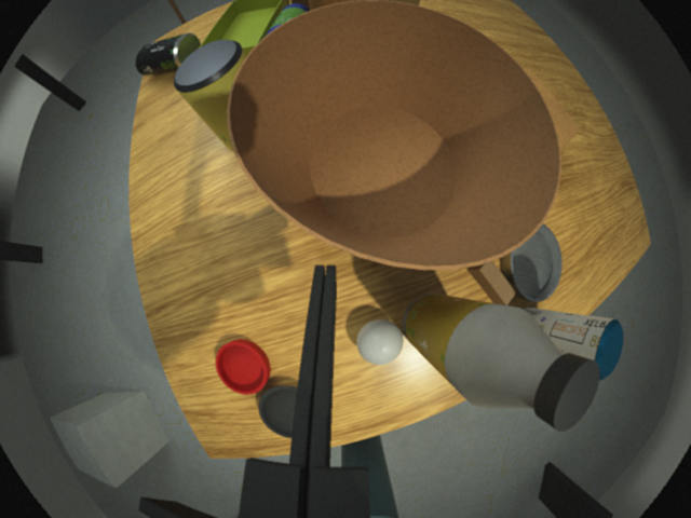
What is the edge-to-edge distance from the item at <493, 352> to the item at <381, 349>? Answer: 0.006 m
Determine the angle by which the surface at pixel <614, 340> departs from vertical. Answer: 90 degrees
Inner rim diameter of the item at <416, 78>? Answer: 0.229 m
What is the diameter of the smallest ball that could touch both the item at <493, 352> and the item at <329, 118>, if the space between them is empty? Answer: 0.026 m
